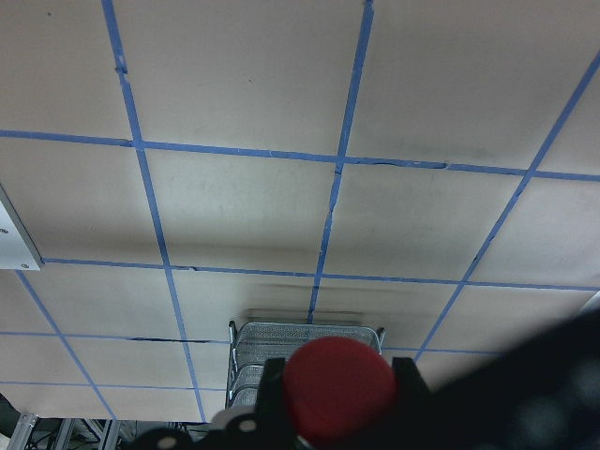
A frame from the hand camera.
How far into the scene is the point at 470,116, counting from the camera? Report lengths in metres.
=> 0.478
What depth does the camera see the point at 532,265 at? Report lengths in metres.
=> 0.674
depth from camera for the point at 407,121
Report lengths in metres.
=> 0.483
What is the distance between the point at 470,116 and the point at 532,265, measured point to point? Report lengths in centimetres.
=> 31.9
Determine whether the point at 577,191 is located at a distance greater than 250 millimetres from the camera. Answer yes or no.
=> yes
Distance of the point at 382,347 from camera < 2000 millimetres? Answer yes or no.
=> yes
